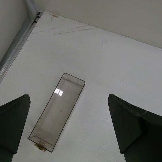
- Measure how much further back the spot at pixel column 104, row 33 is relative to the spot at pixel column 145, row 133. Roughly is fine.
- Around 47cm deeper.
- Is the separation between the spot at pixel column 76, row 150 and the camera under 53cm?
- yes
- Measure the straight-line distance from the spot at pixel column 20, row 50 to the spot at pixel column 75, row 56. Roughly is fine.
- 22cm
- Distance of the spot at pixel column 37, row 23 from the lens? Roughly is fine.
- About 56cm from the camera.
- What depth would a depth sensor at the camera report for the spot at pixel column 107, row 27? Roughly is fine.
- Depth: 53cm.
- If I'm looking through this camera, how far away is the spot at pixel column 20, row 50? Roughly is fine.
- Looks like 52cm.
